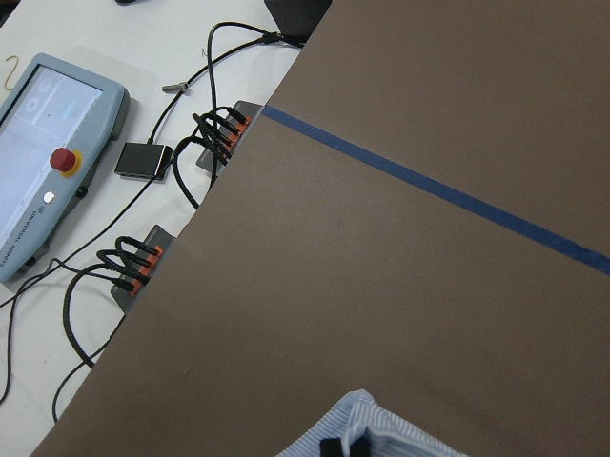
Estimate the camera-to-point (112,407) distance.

35.0 cm.

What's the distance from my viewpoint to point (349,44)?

38.6 cm.

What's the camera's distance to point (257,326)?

33.1 cm.

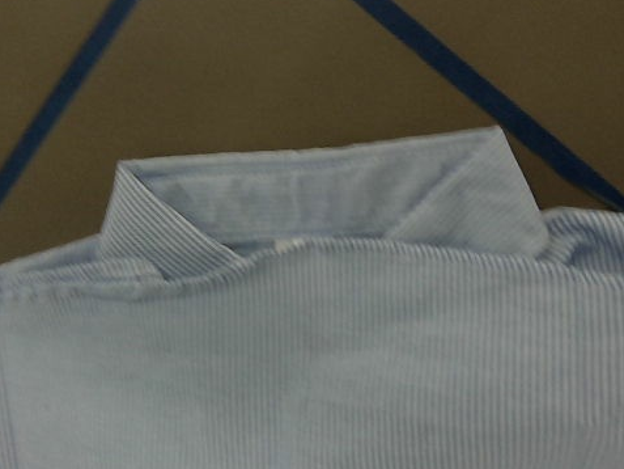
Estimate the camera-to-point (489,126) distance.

24.5 cm.

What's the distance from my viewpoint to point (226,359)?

27.5 cm.

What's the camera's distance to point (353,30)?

25.0 cm.

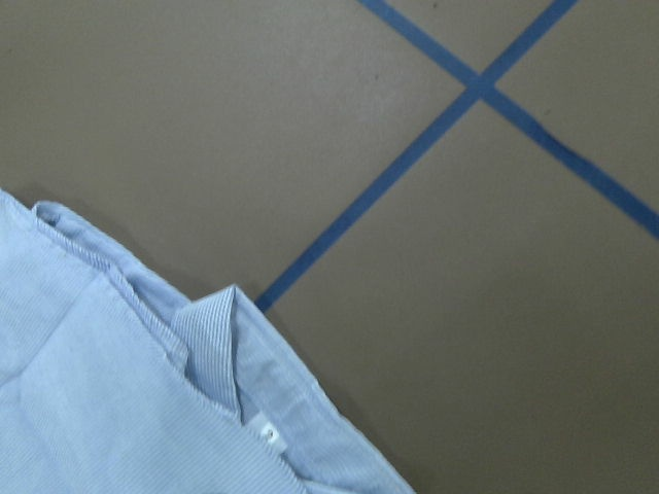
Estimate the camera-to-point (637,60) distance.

24.7 cm.

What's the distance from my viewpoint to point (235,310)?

28.8 cm.

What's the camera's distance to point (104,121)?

35.2 cm.

